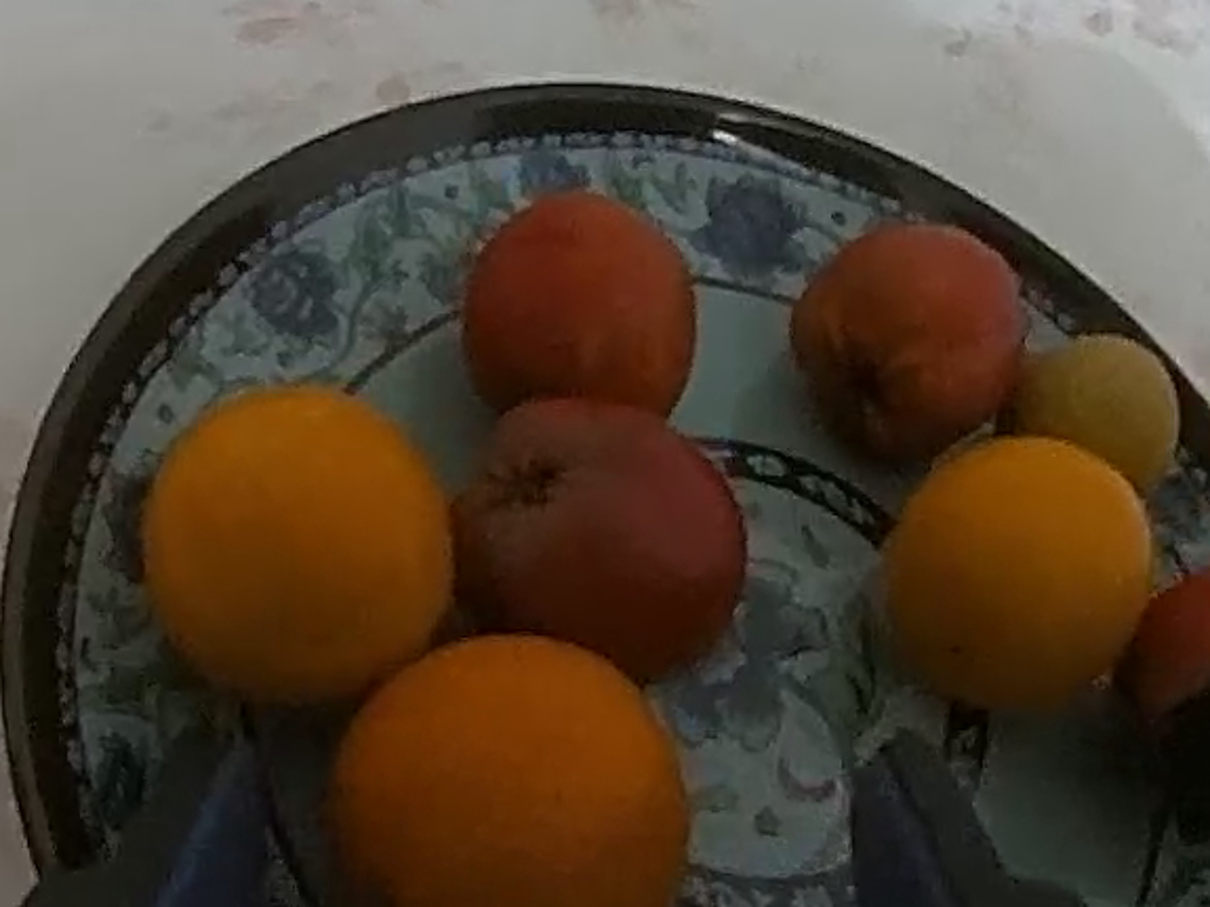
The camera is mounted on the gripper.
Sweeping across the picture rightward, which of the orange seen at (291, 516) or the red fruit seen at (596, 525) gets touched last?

The red fruit.

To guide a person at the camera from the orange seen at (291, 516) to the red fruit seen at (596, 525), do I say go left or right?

Right.

